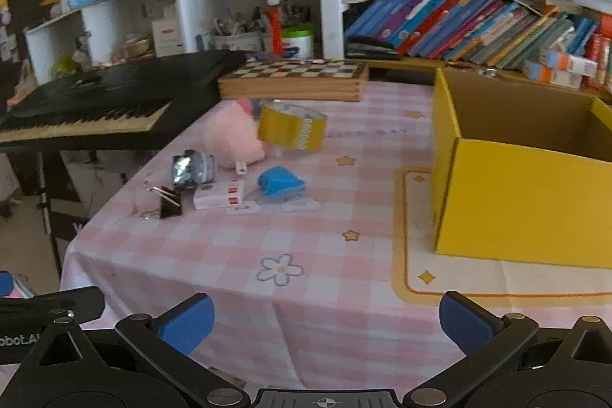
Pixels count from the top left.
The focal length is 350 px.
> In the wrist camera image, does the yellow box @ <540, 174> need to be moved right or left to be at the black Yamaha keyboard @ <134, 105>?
Left
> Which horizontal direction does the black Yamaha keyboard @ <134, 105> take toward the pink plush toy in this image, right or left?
Right
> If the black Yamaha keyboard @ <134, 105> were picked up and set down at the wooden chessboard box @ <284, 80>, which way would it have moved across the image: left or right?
Right
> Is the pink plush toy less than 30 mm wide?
Nope
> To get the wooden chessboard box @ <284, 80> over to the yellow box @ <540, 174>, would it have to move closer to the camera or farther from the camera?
Closer
